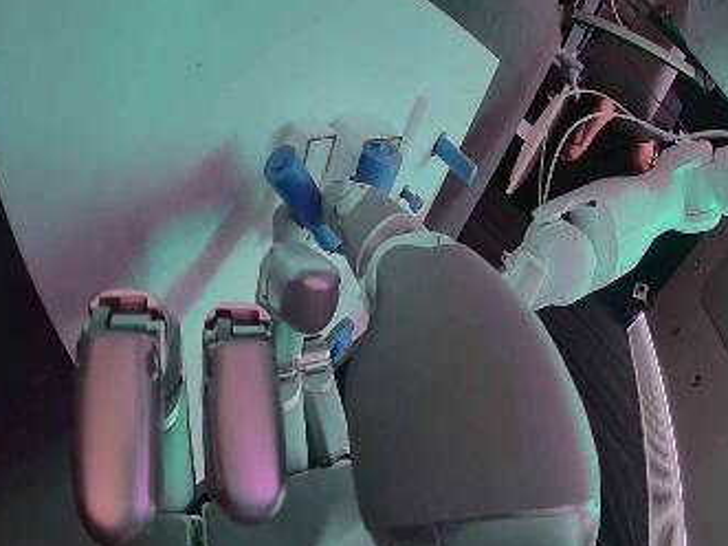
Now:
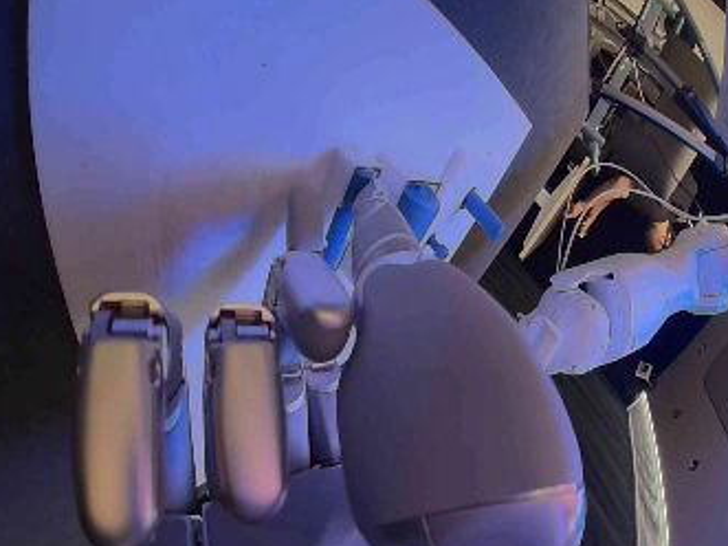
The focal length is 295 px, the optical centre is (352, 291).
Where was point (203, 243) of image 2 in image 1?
[173, 241]
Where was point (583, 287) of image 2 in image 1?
[566, 217]
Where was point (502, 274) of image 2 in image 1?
[490, 211]
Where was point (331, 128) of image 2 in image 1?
[280, 106]
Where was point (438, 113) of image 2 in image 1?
[392, 67]
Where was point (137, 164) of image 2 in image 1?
[99, 186]
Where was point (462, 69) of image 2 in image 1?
[412, 18]
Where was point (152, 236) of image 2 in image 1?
[125, 247]
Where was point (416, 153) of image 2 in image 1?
[375, 110]
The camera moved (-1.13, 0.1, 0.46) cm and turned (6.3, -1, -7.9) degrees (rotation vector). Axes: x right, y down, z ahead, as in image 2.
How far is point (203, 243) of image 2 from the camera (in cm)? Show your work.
Same point in image 1: (173, 241)
Lens distortion: too large to triangulate
Depth ≈ 10.6 cm
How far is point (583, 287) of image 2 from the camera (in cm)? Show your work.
Same point in image 1: (566, 217)
Lens distortion: too large to triangulate
Depth ≈ 32.8 cm
